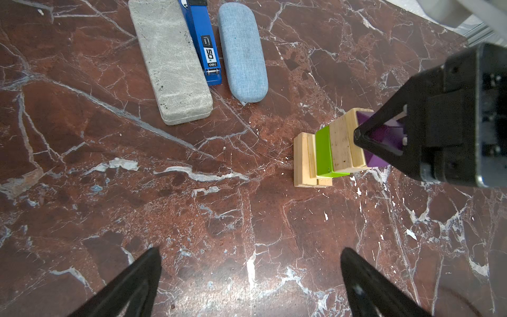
image from the wrist: is it up or down to get on the blue stapler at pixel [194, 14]
a: up
b: down
a
Would lining up on the lime-green block at pixel [323, 141] mean heading right?
a: Yes
b: No
a
Which way and how far, on each of its three axes, should the hand travel to reach the light blue fabric case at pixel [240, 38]?
a: left: 1.4 centimeters; up: 11.7 centimeters; forward: 25.2 centimeters
b: left: 1.4 centimeters; down: 11.7 centimeters; forward: 25.2 centimeters
a
How far do the fingertips need to slide left or right to match up with the blue stapler?
a: right: 7.5 centimeters
b: left: 7.5 centimeters
b
